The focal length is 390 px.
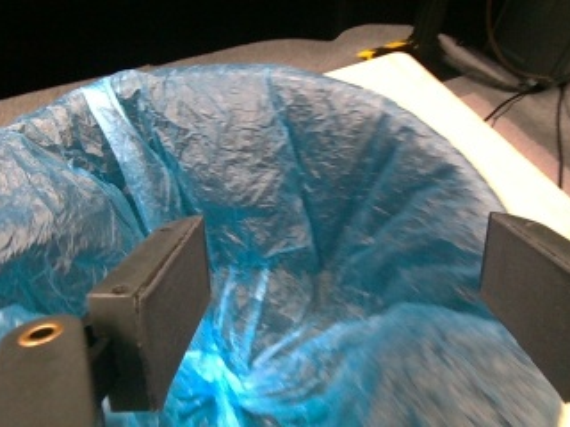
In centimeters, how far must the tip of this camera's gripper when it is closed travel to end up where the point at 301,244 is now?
11.9

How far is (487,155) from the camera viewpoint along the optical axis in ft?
1.737

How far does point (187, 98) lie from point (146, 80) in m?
0.023

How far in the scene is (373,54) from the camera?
1634 millimetres

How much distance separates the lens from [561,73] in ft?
4.937

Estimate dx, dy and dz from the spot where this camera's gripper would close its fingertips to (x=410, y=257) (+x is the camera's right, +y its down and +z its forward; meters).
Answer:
(0.047, 0.016, 0.081)

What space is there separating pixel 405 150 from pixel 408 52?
1.722m

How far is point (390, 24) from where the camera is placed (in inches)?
68.79

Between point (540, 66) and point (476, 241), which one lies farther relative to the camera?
point (540, 66)

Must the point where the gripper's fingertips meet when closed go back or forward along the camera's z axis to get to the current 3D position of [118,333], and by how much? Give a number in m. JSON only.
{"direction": "back", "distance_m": 0.045}

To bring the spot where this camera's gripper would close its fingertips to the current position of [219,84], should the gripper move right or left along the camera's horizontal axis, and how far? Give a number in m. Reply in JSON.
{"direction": "left", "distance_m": 0.051}

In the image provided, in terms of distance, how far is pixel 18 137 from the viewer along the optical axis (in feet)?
0.620

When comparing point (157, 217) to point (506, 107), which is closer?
point (157, 217)

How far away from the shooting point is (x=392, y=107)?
0.192 meters

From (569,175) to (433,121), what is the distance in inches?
44.28

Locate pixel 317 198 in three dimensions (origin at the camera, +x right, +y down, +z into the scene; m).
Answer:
(0.019, -0.009, 0.219)

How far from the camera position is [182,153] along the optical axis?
0.205 m

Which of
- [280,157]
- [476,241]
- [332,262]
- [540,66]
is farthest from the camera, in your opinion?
[540,66]

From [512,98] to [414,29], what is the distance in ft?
1.695

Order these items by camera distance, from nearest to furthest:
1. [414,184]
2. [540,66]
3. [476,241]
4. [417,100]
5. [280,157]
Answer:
[476,241] < [414,184] < [280,157] < [417,100] < [540,66]

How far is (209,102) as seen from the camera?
20.4 centimetres

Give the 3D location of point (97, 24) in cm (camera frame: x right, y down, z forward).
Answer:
(-52.7, -53.6, 112.6)

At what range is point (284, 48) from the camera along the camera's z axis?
1634mm

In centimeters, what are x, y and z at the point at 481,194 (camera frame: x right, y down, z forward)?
(8.5, -0.8, 16.1)

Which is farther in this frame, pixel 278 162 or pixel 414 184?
pixel 278 162

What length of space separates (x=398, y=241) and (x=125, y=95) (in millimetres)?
158

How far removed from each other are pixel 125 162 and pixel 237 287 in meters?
0.096
